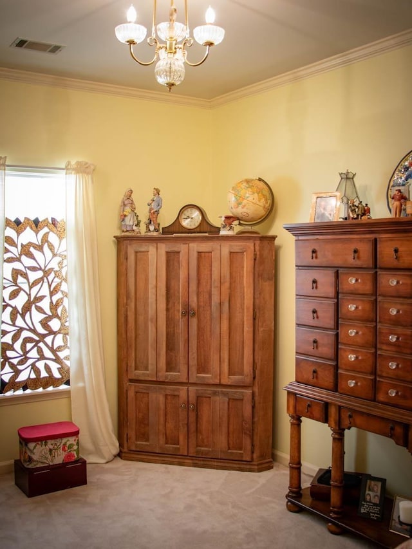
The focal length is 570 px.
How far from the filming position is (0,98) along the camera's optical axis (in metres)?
3.96

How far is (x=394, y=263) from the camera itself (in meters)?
2.82

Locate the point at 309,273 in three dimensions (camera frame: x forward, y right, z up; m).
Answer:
(3.24, 0.59, 0.01)

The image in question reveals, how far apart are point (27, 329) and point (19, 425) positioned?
0.69 meters

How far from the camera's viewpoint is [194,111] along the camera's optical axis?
471 centimetres

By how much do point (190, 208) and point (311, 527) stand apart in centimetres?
232

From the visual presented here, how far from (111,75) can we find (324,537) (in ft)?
10.8

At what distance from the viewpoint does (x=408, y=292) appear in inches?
109

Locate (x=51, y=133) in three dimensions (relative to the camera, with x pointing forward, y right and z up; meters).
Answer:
(4.15, -1.13, 1.03)

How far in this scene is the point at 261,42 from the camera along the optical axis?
344 centimetres

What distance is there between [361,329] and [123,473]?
2012mm

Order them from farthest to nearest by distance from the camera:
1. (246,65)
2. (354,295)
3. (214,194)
1. (214,194)
2. (246,65)
3. (354,295)

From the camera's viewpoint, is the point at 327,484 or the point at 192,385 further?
the point at 192,385

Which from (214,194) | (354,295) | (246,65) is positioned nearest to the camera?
(354,295)

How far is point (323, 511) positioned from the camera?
3.20m

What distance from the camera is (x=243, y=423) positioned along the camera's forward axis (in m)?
4.02

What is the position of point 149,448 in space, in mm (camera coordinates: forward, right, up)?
(4172, -417, -1277)

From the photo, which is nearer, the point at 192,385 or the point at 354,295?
the point at 354,295

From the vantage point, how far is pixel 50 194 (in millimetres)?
4215

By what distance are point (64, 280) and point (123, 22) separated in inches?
74.6

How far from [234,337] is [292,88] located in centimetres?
182

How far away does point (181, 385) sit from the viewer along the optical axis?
13.5 feet
